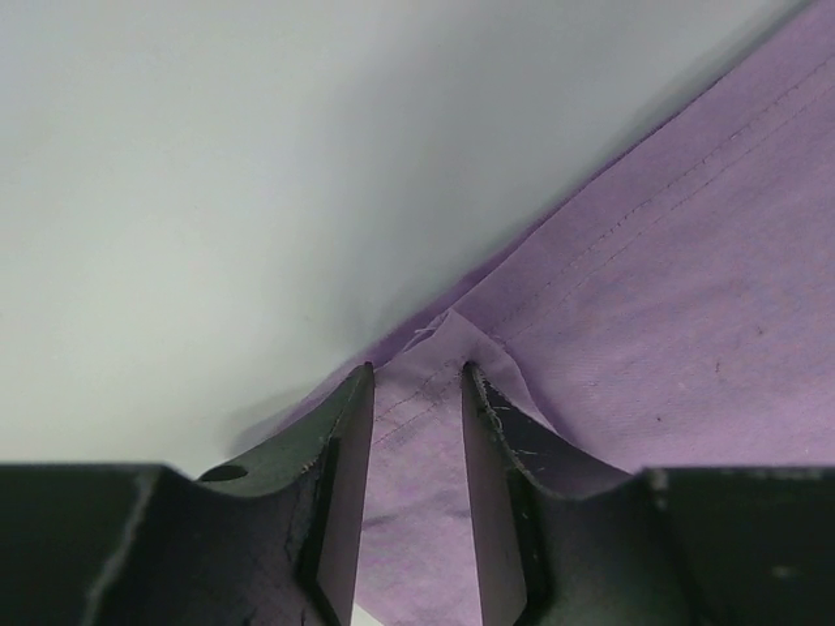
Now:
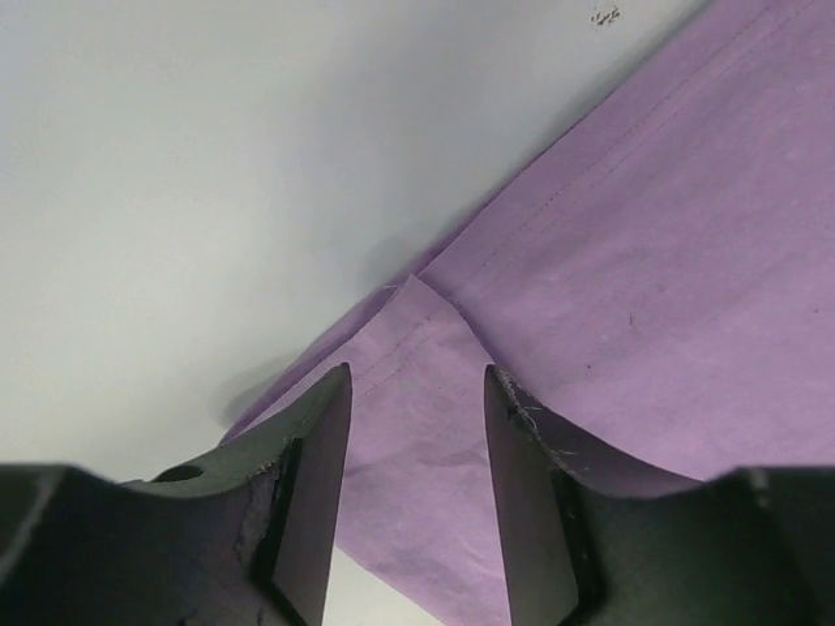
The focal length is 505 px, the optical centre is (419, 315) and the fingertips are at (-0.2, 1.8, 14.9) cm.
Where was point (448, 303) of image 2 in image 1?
[488, 338]
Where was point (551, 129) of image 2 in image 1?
[631, 129]
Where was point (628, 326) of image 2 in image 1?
[713, 374]
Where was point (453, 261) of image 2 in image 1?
[497, 290]
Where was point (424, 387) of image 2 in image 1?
[456, 429]
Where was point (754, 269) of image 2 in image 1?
out of view
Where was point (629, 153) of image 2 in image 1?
[734, 160]
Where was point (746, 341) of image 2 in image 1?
out of view
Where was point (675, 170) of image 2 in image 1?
[795, 183]
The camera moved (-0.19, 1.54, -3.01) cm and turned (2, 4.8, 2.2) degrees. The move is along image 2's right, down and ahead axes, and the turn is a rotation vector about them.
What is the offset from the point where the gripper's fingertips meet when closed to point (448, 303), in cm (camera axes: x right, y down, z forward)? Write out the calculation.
In image 1: (488, 338)
Lens distortion: small
Without the rotation = (488, 338) rotated by (-2, -4.8, -2.2) degrees = (447, 354)
Disparity in y = 354 - 303 = 51 px
Pixels from centre = 354 - 315 = 39 px
Depth = (focal length * move down - pixels from centre * move ahead) / disparity = (505 * 1.54 - 39 * (-3.01)) / 51 = (777.7 - (-117.39)) / 51 = 895.09 / 51 = 17.6 cm
Right of the camera = (x - centre x) * depth / focal length = (448 - 419) * 17.6 / 505 = 1.0 cm
Down from the camera = (y - centre y) * depth / focal length = (303 - 315) * 17.6 / 505 = -0.4 cm
From the fingertips = (right, down, depth) - fingertips = (1.0, -0.4, 17.6) - (-0.2, 1.8, 14.9) = (1.2, -2.2, 2.7) cm
Is that point where the fingertips would close? no
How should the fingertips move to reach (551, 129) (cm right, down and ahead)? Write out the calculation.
In image 1: (631, 129)
Lens distortion: small
Without the rotation = (631, 129) rotated by (-2, -4.8, -2.2) degrees = (574, 147)
Disparity in x = 574 - 551 = 23 px
Pixels from centre = 574 - 419 = 155 px
Depth = (focal length * move right - pixels from centre * move ahead) / disparity = (505 * (-0.19) - 155 * (-3.01)) / 23 = (-95.95 - (-466.55)) / 23 = 370.6 / 23 = 16.1 cm
Right of the camera = (x - centre x) * depth / focal length = (551 - 419) * 16.1 / 505 = 4.2 cm
Down from the camera = (y - centre y) * depth / focal length = (129 - 315) * 16.1 / 505 = -5.9 cm
From the fingertips = (right, down, depth) - fingertips = (4.2, -5.9, 16.1) - (-0.2, 1.8, 14.9) = (4.4, -7.7, 1.2) cm
Is that point where the fingertips would close? no
